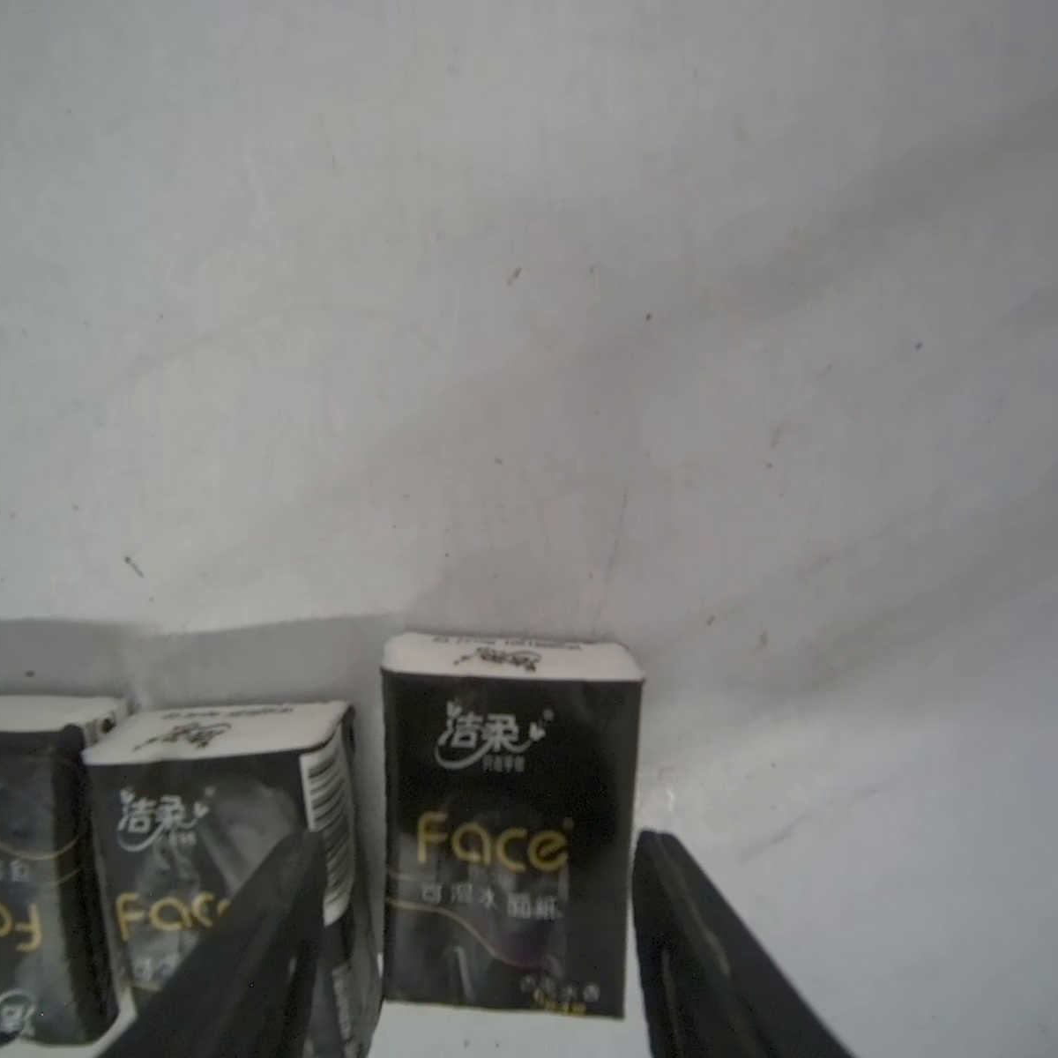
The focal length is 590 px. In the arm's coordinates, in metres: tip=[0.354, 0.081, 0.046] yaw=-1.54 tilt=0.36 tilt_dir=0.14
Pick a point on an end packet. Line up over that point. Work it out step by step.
End packet: pixel (514, 808)
Where the gripper would land: (487, 834)
Offset right in the image ≈ 0.004 m
Offset up in the image ≈ 0.005 m
Image right, in the arm's axes = (cos(yaw), sin(yaw)) = (cos(-1.54), sin(-1.54)) = (0.031, -1.000)
Image up, in the arm's axes = (-sin(yaw), cos(yaw)) = (1.000, 0.031)
Move = offset right × image right + offset up × image up = 0.004 × (0.031, -1.000) + 0.005 × (1.000, 0.031) = (0.005, -0.004) m
Goal = tip + move = (0.354, 0.081) + (0.005, -0.004) = (0.359, 0.077) m
Length of the move = √(0.005² + (-0.004)²) = 0.006 m
Already lined up (within 0.02 m)? 0.006 < 0.02, so yes
